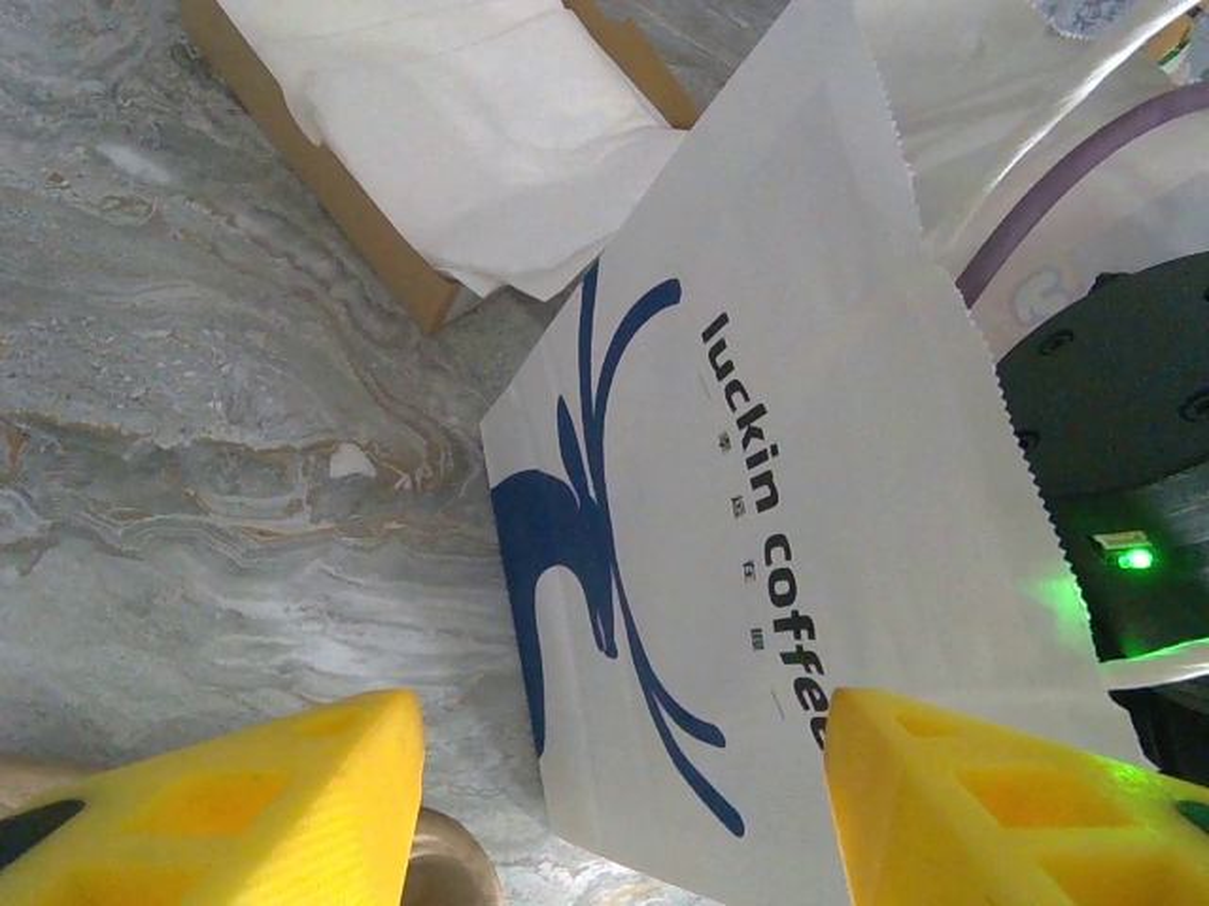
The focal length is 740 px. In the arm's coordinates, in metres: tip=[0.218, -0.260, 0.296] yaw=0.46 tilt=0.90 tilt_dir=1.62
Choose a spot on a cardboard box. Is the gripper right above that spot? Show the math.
Cardboard box: at (359, 208)
Spot straight below the gripper: (340, 730)
Offset right in the picture ≈ -0.025 m, ignoring height (the point only appears right of the landing spot because of the viewpoint)
Offset up in the picture ≈ 0.241 m
Picture right, in the arm's axes = (cos(yaw), sin(yaw)) = (cos(0.46), sin(0.46)) = (0.896, 0.444)
Picture up, in the arm's axes = (-sin(yaw), cos(yaw)) = (-0.444, 0.896)
Move = offset right * picture right + offset up * picture up = -0.025 * (0.896, 0.444) + 0.241 * (-0.444, 0.896) = (-0.129, 0.205) m
New position = tip + move = (0.218, -0.260) + (-0.129, 0.205) = (0.089, -0.055) m
Length of the move = sqrt((-0.129)^2 + 0.205^2) = 0.242 m
Lined up (within 0.02 m)? 0.242 >= 0.02, so no
